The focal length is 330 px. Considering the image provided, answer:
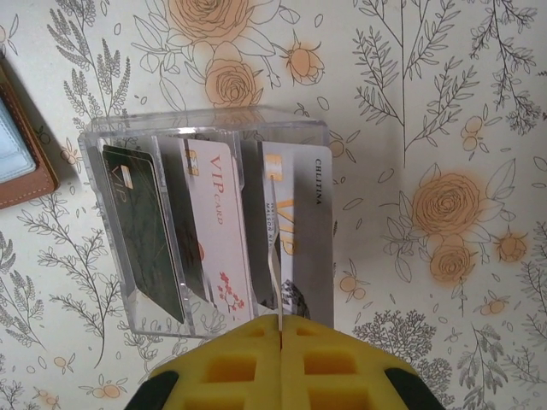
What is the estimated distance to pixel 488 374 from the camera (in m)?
0.250

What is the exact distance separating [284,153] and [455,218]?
0.433 ft

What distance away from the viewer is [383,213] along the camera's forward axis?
20.0 cm

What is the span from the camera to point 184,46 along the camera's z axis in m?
0.166

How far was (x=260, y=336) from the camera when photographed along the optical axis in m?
0.080

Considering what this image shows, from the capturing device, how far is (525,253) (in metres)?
0.213

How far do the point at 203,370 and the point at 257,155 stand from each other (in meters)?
0.092

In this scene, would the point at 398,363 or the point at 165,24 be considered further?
the point at 165,24

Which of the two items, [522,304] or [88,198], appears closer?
[88,198]

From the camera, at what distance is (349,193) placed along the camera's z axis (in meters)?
0.195

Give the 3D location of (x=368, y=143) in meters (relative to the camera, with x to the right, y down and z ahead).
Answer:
(0.052, -0.034, 0.185)

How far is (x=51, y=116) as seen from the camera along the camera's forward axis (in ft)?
0.575

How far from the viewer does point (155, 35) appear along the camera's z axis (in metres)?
0.163

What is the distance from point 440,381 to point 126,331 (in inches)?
9.17

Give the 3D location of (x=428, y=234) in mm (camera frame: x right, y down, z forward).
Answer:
(95, 18, 206)

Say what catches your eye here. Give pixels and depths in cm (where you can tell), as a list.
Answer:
- credit cards (214,231): 15.2 cm
- clear tray (205,124)

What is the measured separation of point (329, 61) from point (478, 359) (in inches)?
9.28

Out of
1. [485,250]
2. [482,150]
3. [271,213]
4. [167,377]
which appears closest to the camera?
[167,377]
